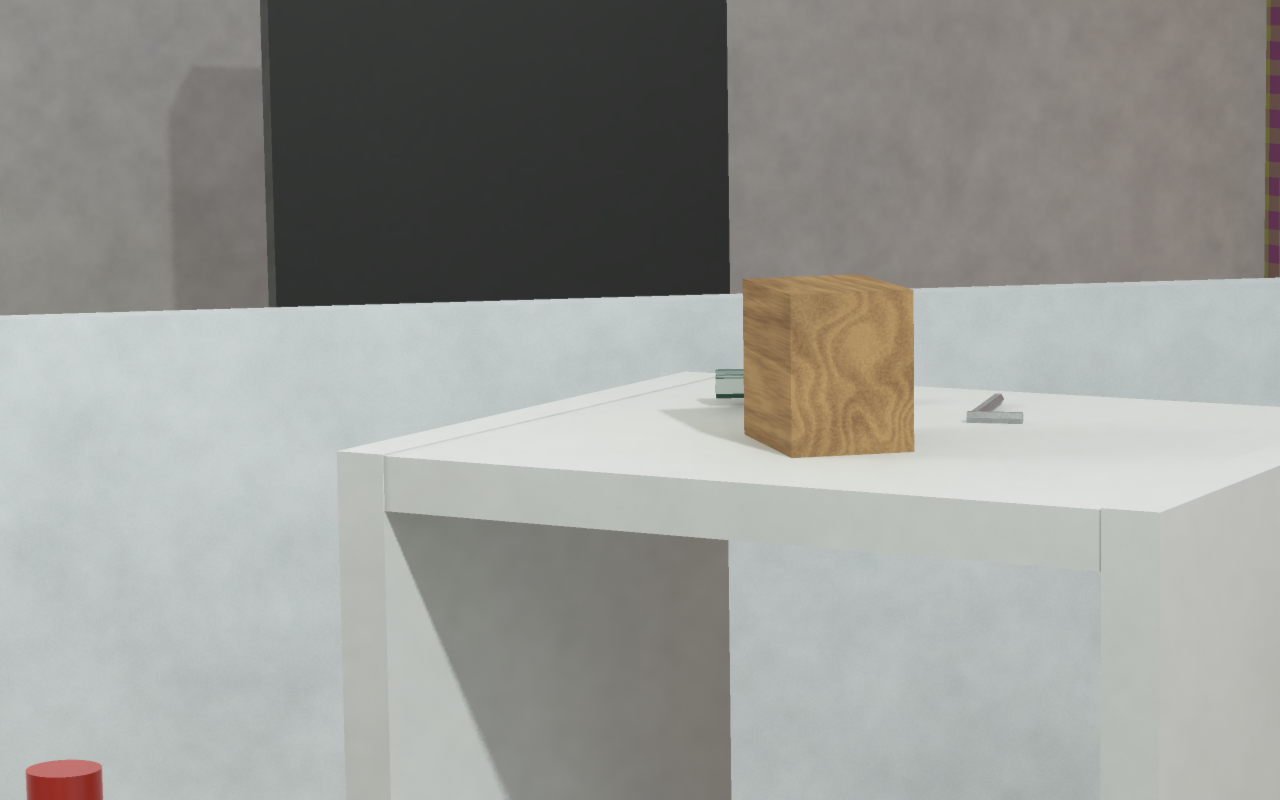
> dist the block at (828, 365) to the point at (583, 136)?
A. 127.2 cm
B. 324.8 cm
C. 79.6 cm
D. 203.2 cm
D
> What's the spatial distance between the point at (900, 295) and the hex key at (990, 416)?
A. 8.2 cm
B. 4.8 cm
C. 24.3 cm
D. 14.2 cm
A
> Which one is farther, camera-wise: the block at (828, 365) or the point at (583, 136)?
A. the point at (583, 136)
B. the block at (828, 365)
A
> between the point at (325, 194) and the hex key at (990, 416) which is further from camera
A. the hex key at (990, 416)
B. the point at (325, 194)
B
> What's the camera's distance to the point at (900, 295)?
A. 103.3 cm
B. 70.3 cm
A
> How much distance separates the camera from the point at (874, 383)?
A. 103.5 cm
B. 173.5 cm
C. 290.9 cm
A
